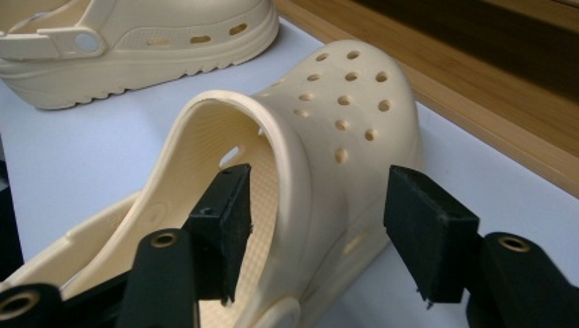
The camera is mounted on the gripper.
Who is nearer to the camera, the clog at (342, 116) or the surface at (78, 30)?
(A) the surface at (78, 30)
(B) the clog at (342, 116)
B
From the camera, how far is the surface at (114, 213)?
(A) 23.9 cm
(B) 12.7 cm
B
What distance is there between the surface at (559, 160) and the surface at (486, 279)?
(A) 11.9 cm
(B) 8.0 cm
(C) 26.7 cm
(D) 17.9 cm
D
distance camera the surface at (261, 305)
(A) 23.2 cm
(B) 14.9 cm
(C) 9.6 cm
C
